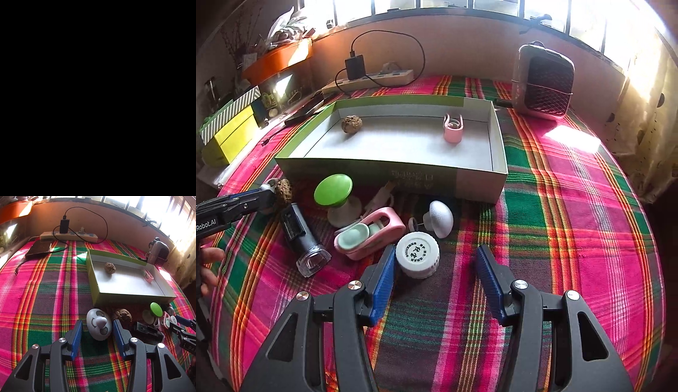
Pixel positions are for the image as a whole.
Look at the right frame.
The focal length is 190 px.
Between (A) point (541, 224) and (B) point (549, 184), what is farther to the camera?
(B) point (549, 184)

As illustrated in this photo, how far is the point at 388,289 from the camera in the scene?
0.088m

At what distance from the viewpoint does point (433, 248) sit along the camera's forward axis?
0.363ft

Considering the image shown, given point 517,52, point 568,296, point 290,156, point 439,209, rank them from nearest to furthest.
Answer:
point 568,296
point 439,209
point 290,156
point 517,52

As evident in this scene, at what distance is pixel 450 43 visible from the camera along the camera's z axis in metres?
0.365

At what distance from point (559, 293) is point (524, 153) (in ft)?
0.536

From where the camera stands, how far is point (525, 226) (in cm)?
14.0

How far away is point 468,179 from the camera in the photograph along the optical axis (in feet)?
0.446

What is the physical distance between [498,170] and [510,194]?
0.084 ft

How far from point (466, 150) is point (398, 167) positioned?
9.4 cm

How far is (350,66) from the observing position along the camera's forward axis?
34.9 centimetres

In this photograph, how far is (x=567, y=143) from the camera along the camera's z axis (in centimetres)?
23.0

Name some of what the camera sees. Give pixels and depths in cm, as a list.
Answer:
- small fan heater [545, 81]: 21.1 cm
- white bottle cap [417, 254]: 10.8 cm
- green cardboard box [392, 175]: 14.4 cm
- pink clip [453, 130]: 19.4 cm
- green mushroom-shaped toy [334, 191]: 12.4 cm

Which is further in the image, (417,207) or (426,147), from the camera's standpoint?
(426,147)

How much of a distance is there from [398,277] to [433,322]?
0.038 metres

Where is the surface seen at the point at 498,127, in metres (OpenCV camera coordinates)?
(0.063, -0.074, 0.169)

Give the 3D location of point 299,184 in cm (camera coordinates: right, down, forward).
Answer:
(-15.7, -2.1, 17.1)

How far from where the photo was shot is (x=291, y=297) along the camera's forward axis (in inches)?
3.83
